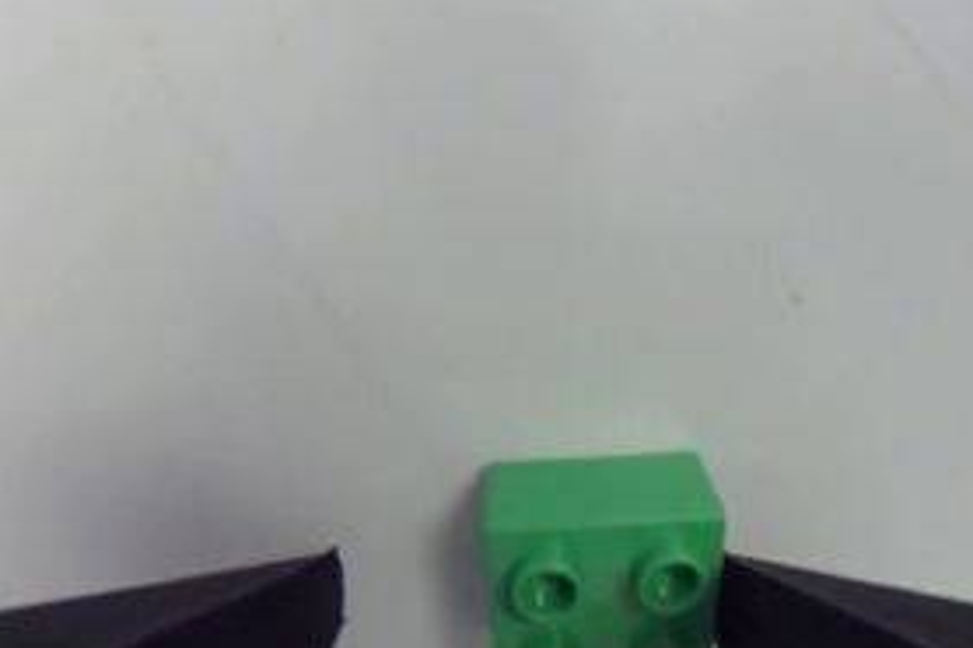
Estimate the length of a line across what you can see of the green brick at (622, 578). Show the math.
Physical size ≈ 3.0 cm
Opposite edges: (484, 585), (719, 574)
Size in pixels = √((719 − 484)² + (585 − 574)²) = 235 px
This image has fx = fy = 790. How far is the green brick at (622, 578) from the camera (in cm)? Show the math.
Depth = focal length × physical size / size in pixels = 790 × 3.0 / 235 = 10.1 cm
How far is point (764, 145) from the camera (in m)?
0.102
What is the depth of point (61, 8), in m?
0.092
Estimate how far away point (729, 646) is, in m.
0.096
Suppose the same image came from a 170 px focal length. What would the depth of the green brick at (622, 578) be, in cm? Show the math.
Depth = focal length × physical size / size in pixels = 170 × 3.0 / 235 = 2.2 cm
